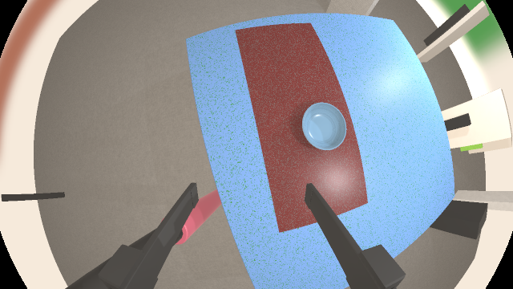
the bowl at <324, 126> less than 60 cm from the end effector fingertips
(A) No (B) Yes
B
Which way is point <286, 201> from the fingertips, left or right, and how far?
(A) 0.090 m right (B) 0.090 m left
A
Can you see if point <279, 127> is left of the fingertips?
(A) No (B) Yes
A
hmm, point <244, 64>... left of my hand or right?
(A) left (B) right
A
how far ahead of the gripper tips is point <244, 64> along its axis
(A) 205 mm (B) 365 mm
B
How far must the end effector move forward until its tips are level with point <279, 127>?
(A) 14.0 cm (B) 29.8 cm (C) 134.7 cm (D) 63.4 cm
B
